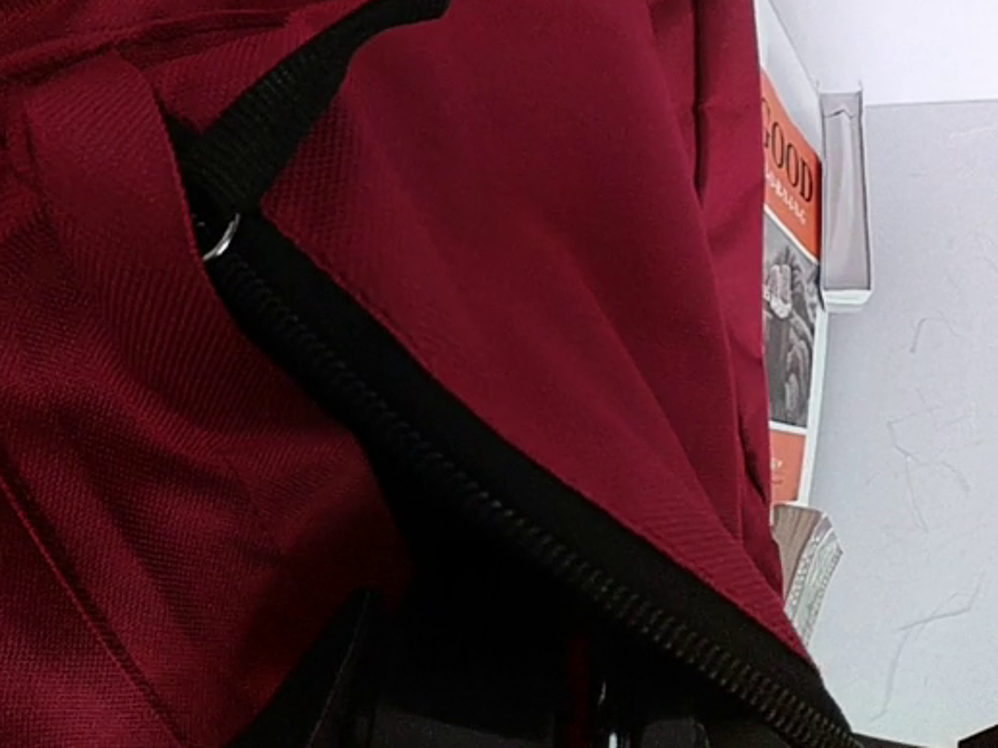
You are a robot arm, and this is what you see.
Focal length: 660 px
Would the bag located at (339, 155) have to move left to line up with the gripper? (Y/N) N
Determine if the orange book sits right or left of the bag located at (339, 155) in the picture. right
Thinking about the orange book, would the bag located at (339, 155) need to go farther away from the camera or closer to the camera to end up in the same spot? farther
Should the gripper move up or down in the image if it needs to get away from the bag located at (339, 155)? down
